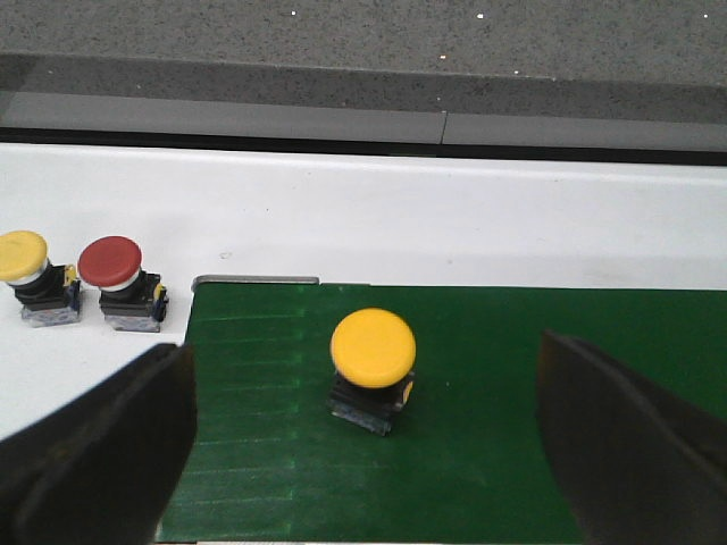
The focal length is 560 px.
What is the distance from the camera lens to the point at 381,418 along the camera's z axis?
0.291m

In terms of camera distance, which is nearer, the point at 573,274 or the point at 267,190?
the point at 573,274

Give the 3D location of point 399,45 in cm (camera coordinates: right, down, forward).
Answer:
(2.8, -16.4, 45.4)

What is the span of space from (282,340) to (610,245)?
0.950ft

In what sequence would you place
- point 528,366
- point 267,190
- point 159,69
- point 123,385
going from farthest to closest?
point 267,190, point 159,69, point 528,366, point 123,385

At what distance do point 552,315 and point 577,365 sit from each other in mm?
260

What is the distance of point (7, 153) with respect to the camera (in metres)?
0.501

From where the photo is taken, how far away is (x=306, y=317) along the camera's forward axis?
34.0 centimetres

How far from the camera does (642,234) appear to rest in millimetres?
470

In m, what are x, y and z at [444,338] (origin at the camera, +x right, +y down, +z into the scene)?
(0.048, 0.055, 0.333)

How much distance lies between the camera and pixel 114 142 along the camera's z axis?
515mm

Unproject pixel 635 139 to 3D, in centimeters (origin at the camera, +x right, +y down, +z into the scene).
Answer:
(24.5, -9.8, 50.7)

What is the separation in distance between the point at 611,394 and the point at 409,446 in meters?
0.225

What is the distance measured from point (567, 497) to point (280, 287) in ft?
0.880

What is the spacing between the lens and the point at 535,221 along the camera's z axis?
475 millimetres

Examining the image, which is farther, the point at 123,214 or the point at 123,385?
the point at 123,214

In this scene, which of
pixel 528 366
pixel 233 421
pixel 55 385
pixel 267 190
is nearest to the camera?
pixel 233 421

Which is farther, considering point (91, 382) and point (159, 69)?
point (159, 69)

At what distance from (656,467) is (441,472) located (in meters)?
0.230

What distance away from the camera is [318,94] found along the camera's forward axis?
18.02 inches

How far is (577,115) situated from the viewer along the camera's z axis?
46.9 cm

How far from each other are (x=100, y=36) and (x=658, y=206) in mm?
485

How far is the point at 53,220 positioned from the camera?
461mm
